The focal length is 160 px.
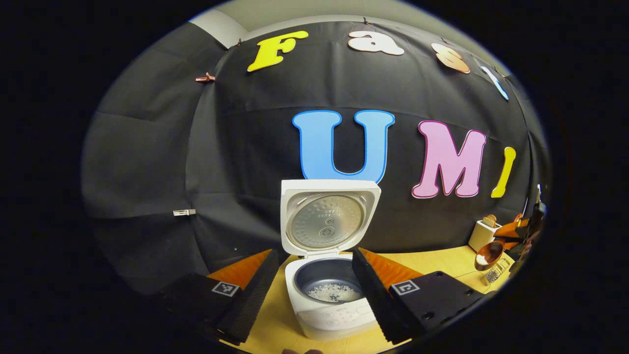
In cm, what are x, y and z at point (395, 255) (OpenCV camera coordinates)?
(37.6, 39.5, 57.2)

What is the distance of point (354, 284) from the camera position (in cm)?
36.3

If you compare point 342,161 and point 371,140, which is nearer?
point 371,140

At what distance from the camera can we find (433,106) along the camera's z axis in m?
0.366

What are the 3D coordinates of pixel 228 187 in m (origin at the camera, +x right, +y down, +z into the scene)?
(-0.375, 0.036, 0.628)

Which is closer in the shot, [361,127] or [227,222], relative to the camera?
[361,127]

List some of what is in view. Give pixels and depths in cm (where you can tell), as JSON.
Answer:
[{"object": "white rice cooker", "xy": [330, 290], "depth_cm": 35.6}, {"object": "pale wooden bench", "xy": [438, 263]}]

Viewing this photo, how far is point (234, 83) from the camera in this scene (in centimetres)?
52.5

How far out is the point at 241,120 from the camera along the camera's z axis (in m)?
0.553

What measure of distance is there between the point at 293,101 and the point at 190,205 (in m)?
0.630

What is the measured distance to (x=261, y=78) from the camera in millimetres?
498

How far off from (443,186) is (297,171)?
54.7 centimetres

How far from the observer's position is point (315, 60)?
43.9 centimetres

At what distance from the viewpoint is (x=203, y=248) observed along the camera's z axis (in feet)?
1.709

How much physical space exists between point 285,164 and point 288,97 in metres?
0.286

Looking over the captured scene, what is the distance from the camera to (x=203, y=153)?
1.803 feet

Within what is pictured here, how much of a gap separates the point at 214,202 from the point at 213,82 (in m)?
0.681

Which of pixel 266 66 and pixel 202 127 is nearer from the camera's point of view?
pixel 266 66
